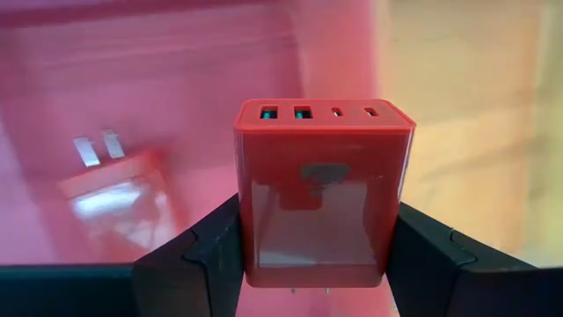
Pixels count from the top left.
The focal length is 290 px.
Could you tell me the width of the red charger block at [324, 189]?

It measures about 4.4 centimeters.

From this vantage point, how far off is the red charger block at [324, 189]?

7.7 centimeters, roughly.

